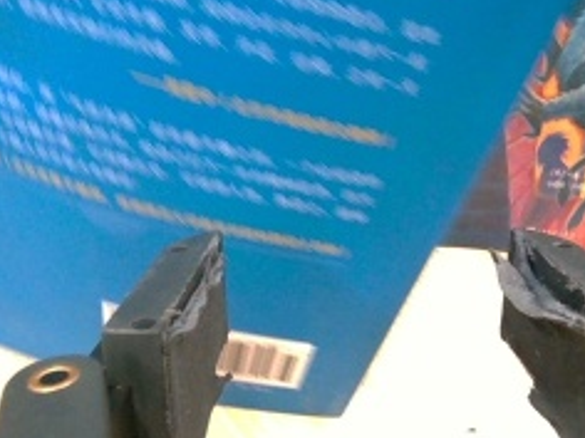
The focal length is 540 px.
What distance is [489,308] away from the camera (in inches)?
10.30

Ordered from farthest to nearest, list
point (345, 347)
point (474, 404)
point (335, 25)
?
point (474, 404)
point (345, 347)
point (335, 25)

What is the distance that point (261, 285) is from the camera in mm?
160

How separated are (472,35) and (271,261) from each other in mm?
79

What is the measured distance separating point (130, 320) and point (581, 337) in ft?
0.20

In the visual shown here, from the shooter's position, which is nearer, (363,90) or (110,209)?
(363,90)

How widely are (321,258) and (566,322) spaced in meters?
0.08

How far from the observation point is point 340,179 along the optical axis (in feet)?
0.45

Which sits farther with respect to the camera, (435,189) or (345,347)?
(345,347)

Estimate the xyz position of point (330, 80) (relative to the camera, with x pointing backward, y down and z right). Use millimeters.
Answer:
(-121, -31, 9)

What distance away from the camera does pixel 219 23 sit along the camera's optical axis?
0.382ft

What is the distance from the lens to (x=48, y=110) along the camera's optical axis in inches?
5.21

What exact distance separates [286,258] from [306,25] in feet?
0.21

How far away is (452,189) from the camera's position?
134 millimetres

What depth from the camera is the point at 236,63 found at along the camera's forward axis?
0.12 metres

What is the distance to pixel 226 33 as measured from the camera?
118 mm

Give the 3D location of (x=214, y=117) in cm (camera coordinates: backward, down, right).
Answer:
(-13.0, -2.4, -1.8)

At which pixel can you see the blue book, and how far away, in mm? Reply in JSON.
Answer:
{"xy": [172, 95], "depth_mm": 128}
